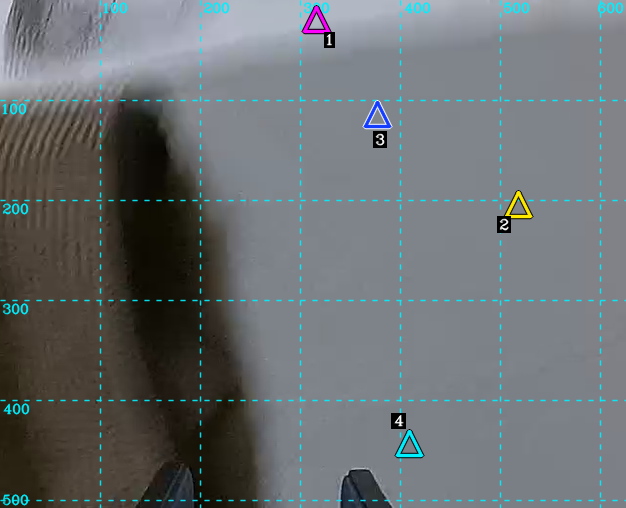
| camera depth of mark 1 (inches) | 14.4 |
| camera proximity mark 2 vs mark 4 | mark 4 |
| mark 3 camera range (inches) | 12.8 |
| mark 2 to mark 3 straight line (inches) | 3.0 |
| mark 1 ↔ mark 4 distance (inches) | 8.9 |
